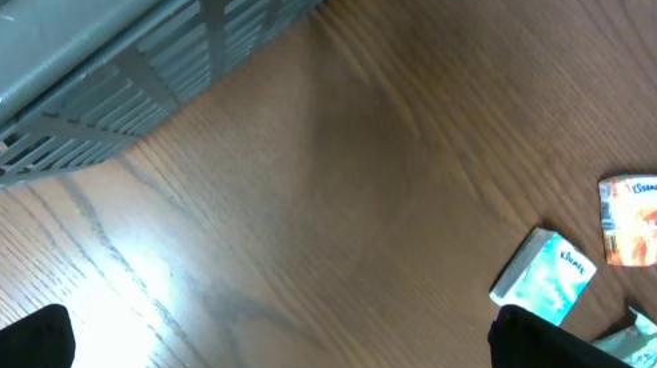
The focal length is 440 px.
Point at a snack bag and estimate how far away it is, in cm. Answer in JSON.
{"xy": [638, 196], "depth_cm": 35.3}
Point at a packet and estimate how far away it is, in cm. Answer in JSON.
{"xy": [638, 344], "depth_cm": 35.6}
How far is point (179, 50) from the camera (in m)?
0.177
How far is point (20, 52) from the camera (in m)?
0.079
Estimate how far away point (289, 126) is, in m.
0.360
